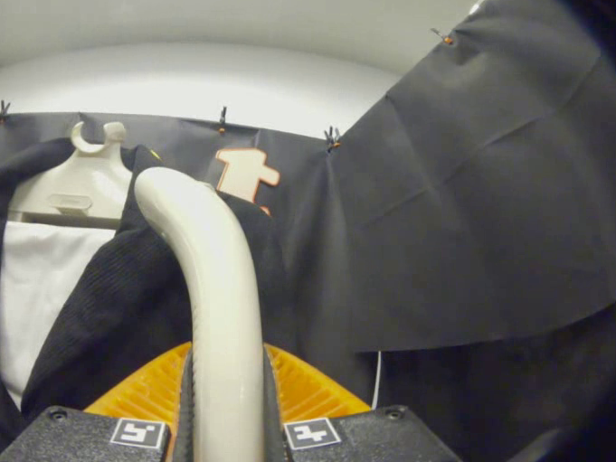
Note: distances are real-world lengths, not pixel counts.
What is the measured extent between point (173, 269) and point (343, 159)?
0.78 meters

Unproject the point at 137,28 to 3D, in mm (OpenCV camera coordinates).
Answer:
(-873, -1381, 1058)

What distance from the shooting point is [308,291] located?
2.517 ft

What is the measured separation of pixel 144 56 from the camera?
112.8 centimetres

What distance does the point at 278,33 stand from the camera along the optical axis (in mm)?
1362

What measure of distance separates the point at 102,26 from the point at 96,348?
75.90 inches

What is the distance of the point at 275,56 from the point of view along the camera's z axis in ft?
4.69

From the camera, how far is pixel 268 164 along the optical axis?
33.89 inches

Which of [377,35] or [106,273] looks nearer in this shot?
[106,273]

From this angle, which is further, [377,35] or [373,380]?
[377,35]

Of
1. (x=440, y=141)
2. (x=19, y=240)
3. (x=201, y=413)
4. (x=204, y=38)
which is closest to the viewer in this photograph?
(x=201, y=413)

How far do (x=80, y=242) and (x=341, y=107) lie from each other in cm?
144.4

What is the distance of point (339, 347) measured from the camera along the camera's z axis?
27.91 inches

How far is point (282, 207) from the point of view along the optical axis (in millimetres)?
826

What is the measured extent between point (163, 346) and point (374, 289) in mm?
579

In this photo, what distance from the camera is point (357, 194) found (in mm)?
804

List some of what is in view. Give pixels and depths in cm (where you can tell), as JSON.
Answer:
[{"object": "jacket", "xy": [99, 306], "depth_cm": 14.6}, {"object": "white shirt", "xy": [39, 297], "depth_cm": 14.9}, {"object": "white plastic hanger", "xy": [84, 183]}, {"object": "steamer", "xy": [214, 297], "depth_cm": 10.7}]

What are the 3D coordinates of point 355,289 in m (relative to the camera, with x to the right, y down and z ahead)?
(0.129, 0.175, 0.751)
